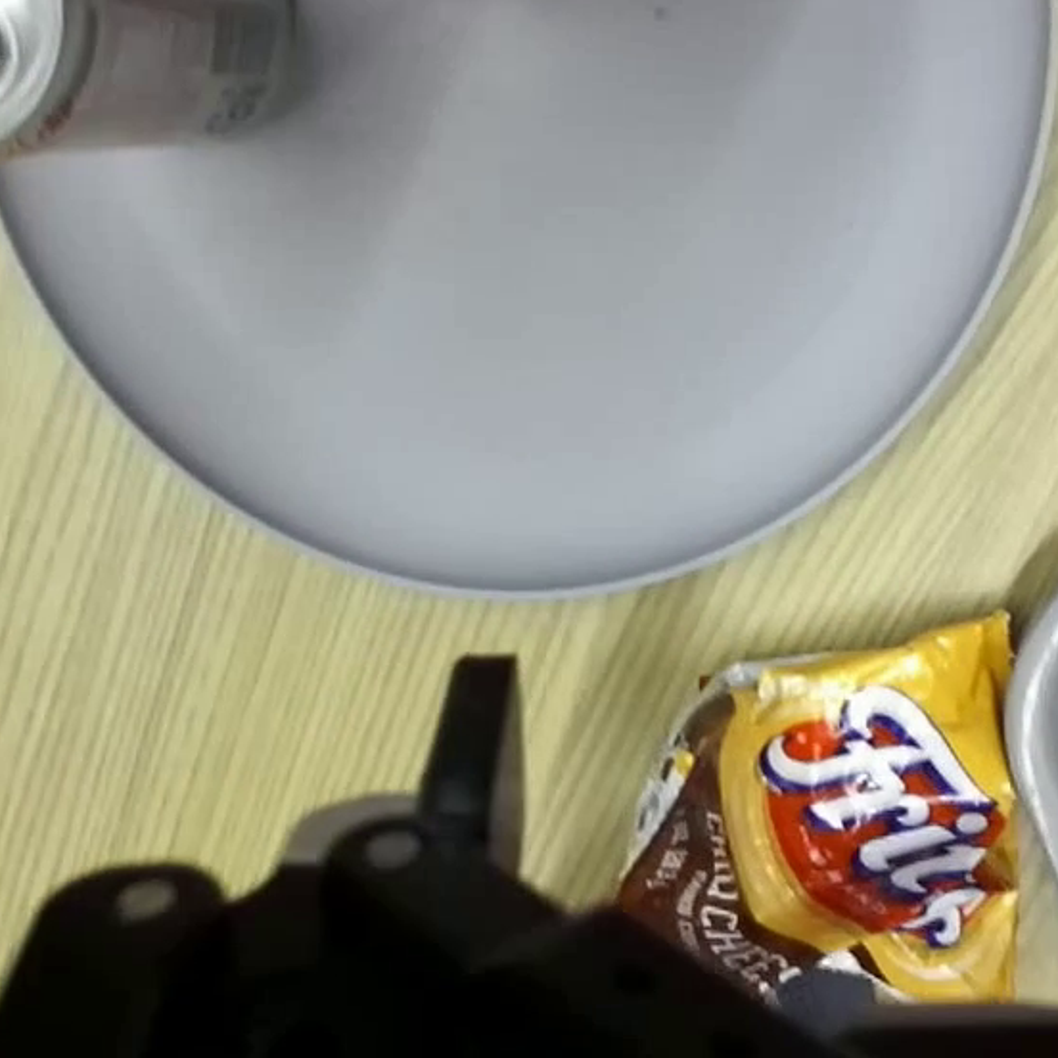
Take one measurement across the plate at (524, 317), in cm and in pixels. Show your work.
True span ≈ 25.3 cm
Edges: (8, 232), (1018, 232)
Span in pixels = 1018 - 8 = 1010 px
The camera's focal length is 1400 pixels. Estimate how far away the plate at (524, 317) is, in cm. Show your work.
Distance = focal length × true span / span in pixels = 1400 × 25.3 / 1010 = 35.1 cm
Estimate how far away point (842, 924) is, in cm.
37.1
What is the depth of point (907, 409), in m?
0.346
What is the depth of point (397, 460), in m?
0.377
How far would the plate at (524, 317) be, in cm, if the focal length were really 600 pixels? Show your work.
Distance = focal length × true span / span in pixels = 600 × 25.3 / 1010 = 15.0 cm
